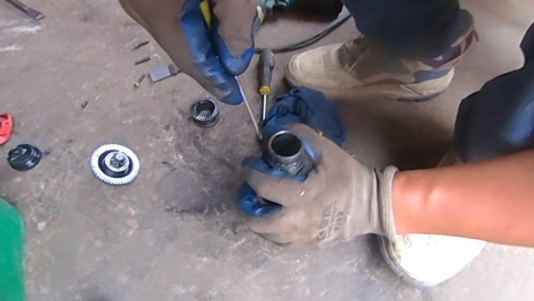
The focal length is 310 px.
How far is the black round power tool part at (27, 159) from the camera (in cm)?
48.3
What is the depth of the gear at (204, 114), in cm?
51.5
